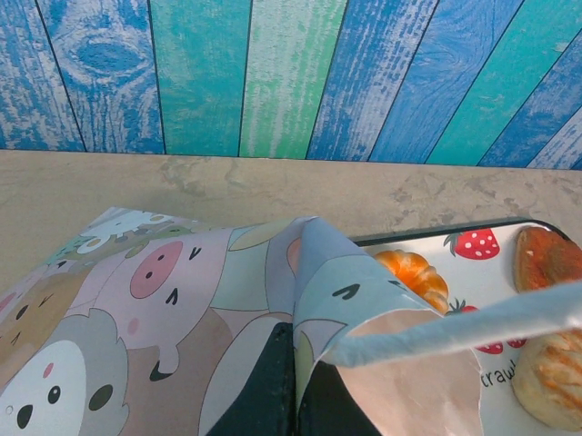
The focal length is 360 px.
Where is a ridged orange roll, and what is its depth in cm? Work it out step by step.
Location: (414, 272)
Endpoints: (392, 250), (447, 301)
Apparent size = √((447 - 392)² + (301 - 250)²) = 75 px
Real size ≈ 6.9 cm
Depth = focal length × real size / apparent size = 360 × 6.9 / 75 = 33.1 cm
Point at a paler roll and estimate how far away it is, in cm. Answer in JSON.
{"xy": [550, 376], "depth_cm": 31.0}
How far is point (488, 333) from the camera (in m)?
0.095
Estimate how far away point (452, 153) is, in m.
0.537
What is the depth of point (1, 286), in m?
0.313
